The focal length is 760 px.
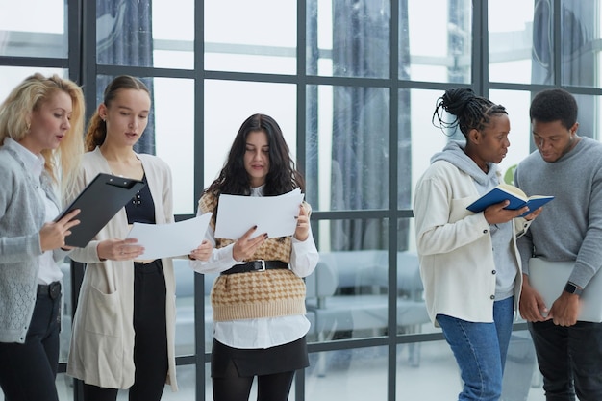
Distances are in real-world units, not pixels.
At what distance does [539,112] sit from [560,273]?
23.5 inches

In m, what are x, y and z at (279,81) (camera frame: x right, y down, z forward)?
(-0.09, -0.51, 3.26)

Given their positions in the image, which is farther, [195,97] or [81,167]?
[195,97]

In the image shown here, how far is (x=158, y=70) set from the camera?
9.96 feet

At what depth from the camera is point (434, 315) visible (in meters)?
2.62

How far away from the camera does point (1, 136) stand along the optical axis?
7.03 feet

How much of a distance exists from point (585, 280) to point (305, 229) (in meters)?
1.05

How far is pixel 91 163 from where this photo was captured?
2.43 m

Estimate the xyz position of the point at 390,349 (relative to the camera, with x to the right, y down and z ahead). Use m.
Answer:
(0.42, 0.70, 3.53)

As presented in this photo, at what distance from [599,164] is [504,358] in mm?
779

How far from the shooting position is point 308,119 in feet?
11.0

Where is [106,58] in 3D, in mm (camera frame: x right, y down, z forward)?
(-762, -557, 2955)

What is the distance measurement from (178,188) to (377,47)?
112cm

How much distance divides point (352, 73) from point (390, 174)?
1.63 ft

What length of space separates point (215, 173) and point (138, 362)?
0.97m

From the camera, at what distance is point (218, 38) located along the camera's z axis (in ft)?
10.4

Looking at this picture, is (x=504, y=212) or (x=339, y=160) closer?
(x=504, y=212)

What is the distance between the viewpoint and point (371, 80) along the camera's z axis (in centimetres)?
344

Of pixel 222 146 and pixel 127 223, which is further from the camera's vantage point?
pixel 222 146

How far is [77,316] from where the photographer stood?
244cm

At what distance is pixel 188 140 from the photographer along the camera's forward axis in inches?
123
